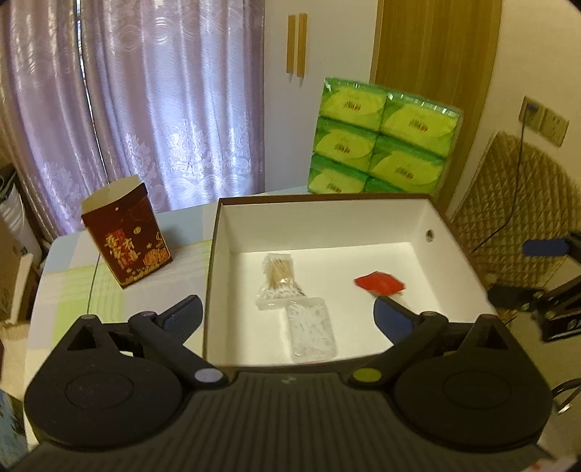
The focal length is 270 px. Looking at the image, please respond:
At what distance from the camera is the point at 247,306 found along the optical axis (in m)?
0.387

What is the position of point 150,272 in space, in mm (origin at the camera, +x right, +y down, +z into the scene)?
(-236, 69, 415)

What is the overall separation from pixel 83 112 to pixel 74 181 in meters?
0.392

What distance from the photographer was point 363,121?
45.5 cm

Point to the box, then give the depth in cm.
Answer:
[454, 236], 35.1 cm

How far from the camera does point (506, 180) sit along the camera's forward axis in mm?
614

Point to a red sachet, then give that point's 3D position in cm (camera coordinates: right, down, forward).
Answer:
(380,282), at (13.8, 7.6, 39.0)

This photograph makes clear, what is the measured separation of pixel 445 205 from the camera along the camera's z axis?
93.0 cm

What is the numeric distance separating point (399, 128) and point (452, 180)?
58.9 centimetres

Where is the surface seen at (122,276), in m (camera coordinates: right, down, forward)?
(-0.265, 0.070, 0.370)

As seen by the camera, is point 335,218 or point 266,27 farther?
point 266,27

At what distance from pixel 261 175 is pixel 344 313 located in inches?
47.84

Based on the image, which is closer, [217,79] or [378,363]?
[378,363]

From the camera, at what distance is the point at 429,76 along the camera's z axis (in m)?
0.522

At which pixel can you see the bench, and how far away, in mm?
(65,287), 369 mm

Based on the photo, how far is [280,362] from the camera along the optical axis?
0.322 m

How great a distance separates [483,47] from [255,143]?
114.1 cm

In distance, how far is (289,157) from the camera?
1098 millimetres

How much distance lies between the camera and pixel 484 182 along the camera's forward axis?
0.692m

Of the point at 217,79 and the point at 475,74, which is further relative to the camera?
the point at 217,79
